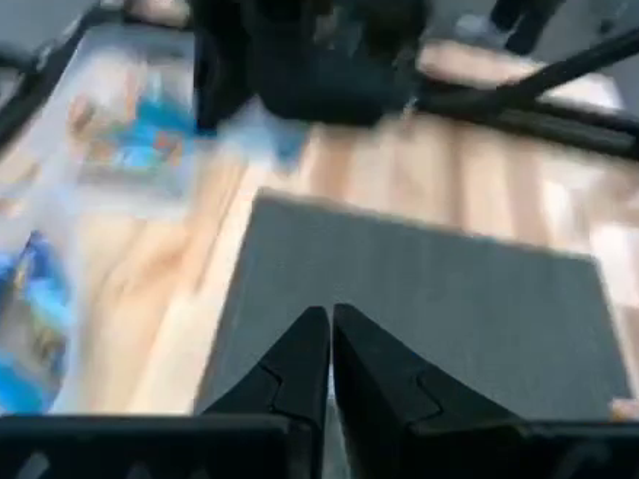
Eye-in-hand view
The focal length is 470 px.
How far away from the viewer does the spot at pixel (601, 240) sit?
0.521 m from the camera.

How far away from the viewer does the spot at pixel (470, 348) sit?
0.412 m from the camera.

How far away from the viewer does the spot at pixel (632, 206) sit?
0.566 m from the camera.

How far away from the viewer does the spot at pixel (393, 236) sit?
0.474 m from the camera.

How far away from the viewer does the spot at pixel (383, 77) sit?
0.199 m from the camera.

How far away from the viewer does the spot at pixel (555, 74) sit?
0.550 m from the camera.

